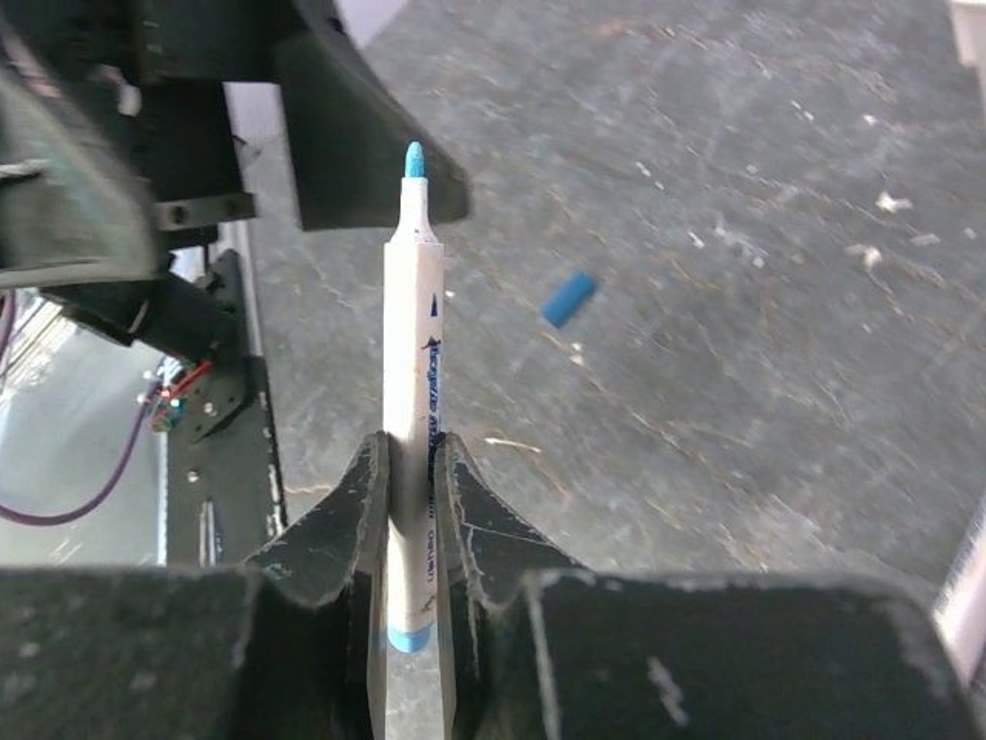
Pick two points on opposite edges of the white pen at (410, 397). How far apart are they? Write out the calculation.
True size ~ 1.1 cm
Edges: (384, 397), (438, 398)
Size in the image = sqrt((438 - 384)**2 + (398 - 397)**2) = 54 px
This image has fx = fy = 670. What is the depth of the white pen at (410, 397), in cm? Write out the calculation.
Distance = focal length * true size / size in the image = 670 * 1.1 / 54 = 13.6 cm
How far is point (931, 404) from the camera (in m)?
0.23
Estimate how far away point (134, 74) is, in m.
0.20
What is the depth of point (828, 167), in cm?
28.9
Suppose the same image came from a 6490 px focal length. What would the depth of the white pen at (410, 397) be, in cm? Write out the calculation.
Distance = focal length * true size / size in the image = 6490 * 1.1 / 54 = 132.2 cm
